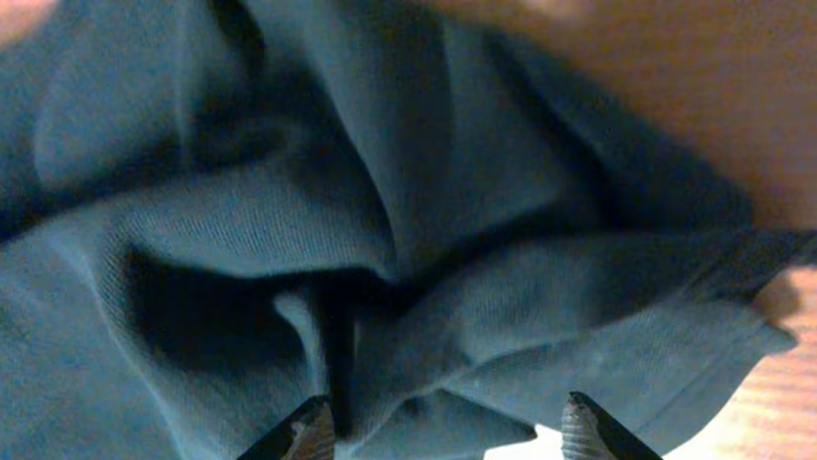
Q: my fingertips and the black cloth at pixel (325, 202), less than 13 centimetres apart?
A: yes
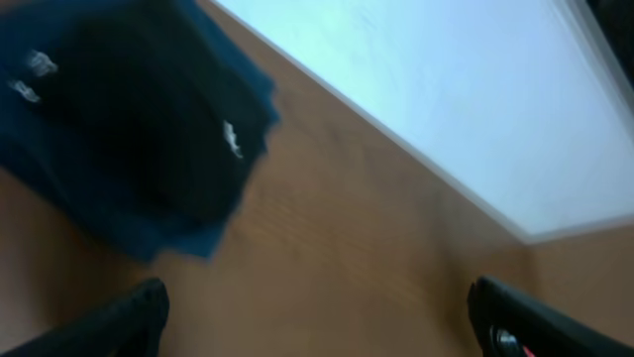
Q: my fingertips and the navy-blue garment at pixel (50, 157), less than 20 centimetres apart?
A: no
